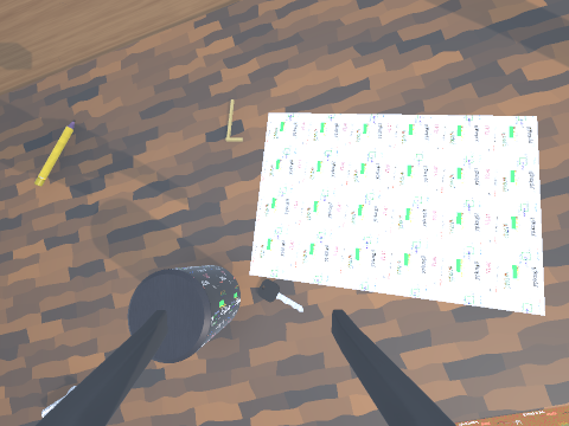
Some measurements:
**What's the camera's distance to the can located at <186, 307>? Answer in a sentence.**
Looking through the camera, the can located at <186, 307> is about 20.0 cm away.

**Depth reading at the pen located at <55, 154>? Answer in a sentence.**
The distance from the camera to the pen located at <55, 154> is 34.7 cm.

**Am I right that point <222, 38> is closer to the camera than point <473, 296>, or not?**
No

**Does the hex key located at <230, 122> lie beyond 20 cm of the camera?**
Yes

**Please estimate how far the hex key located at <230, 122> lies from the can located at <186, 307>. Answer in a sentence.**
The estimated distance from the can located at <186, 307> to the hex key located at <230, 122> is 24.1 cm.

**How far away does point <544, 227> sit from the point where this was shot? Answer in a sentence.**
The range from the camera to point <544, 227> is 30.1 cm.

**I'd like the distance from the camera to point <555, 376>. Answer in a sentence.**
Point <555, 376> has a depth from the camera of 27.9 cm.

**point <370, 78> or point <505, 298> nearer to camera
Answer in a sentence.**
Out of point <370, 78> and point <505, 298>, closest to the camera is point <505, 298>.

